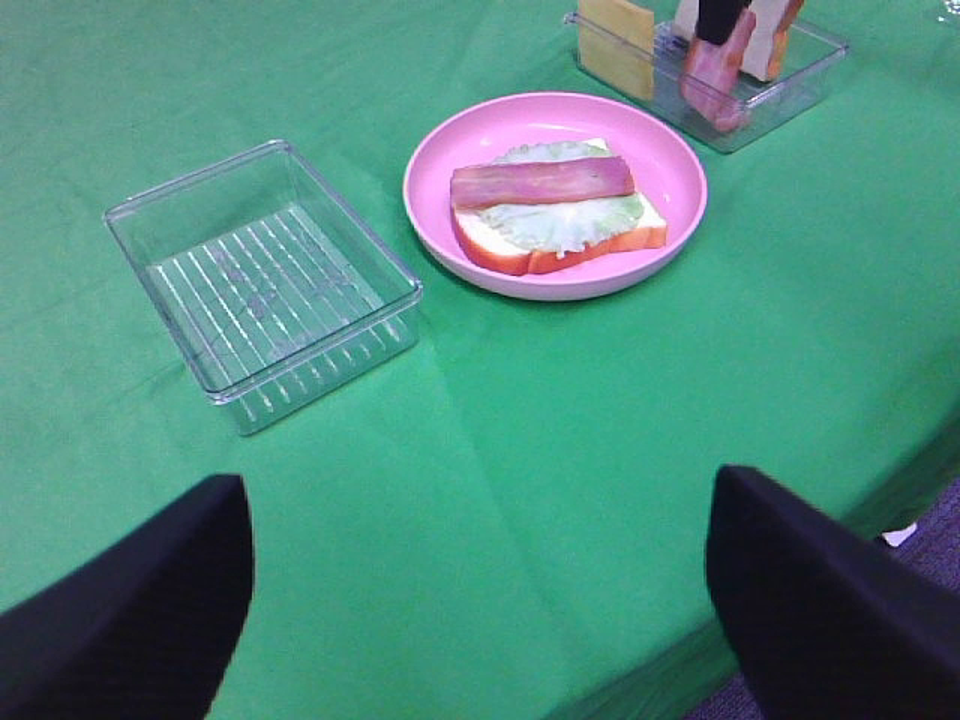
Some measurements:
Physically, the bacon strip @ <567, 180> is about 126 millimeters in length.
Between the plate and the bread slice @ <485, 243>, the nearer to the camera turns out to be the bread slice.
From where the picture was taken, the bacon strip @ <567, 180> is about 514 millimeters away.
